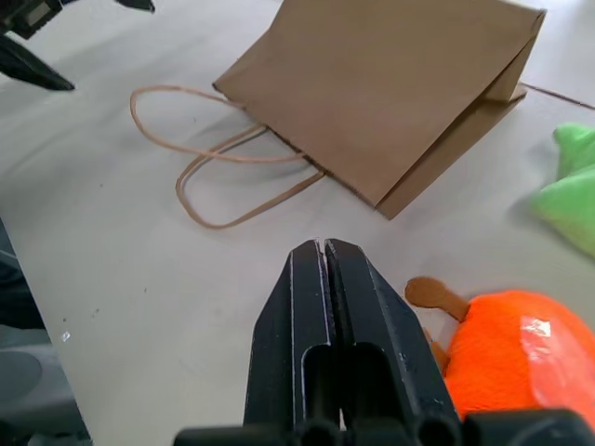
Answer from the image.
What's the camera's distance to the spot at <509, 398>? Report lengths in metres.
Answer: Roughly 0.14 metres from the viewpoint.
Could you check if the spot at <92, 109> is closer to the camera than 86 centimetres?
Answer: Yep
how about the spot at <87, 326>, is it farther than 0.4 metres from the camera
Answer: Nope
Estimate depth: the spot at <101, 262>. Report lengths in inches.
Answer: Estimated at 10 inches.
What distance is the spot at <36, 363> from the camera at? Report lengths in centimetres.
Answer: Somewhere near 38 centimetres.
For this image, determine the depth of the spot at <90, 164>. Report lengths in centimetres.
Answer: It's 31 centimetres away.
